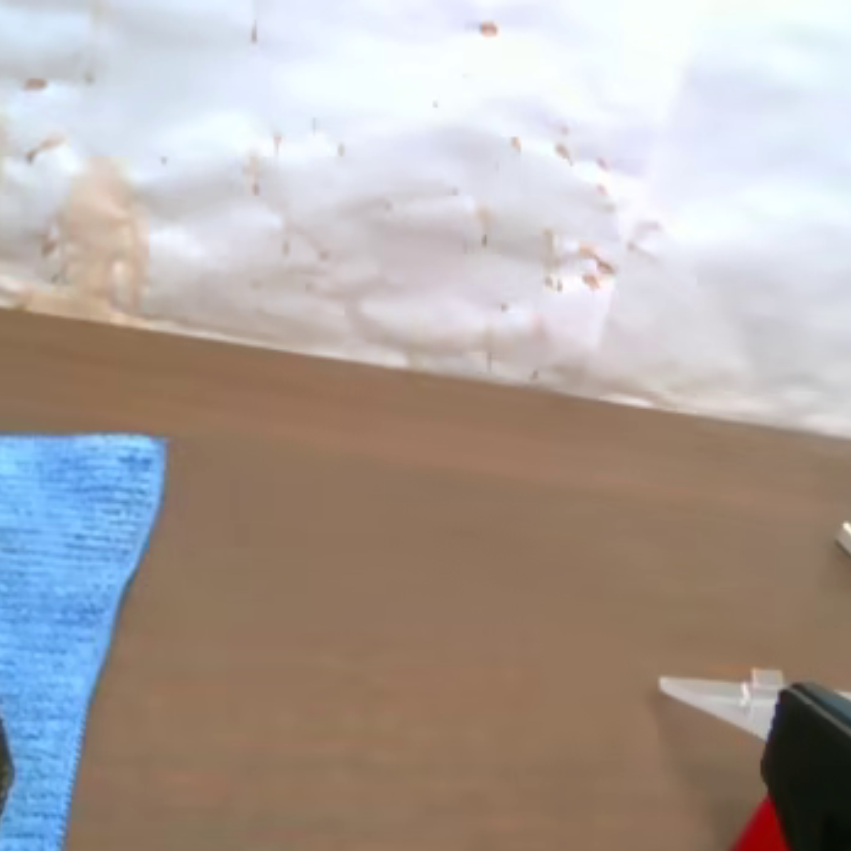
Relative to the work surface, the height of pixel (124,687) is 0.0cm.
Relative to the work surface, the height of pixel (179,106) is 15.8cm.
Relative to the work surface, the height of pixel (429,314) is 4.4cm.
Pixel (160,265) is 4.7cm above the work surface.
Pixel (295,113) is 16.8cm above the work surface.
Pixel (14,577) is 0.0cm above the work surface.
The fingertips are 17.2cm off the work surface.
